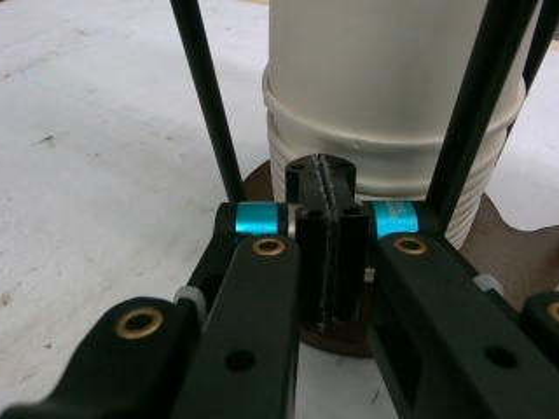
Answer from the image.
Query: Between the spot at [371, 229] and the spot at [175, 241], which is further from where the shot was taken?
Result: That would be the spot at [175, 241].
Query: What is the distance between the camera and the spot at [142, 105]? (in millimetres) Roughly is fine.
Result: Maybe 246 millimetres.
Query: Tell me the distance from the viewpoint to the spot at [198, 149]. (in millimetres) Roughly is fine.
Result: The spot at [198, 149] sits about 208 millimetres away.
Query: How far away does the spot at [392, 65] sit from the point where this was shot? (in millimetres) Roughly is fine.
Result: About 80 millimetres from the camera.
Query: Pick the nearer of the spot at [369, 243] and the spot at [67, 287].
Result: The nearer one is the spot at [369, 243].
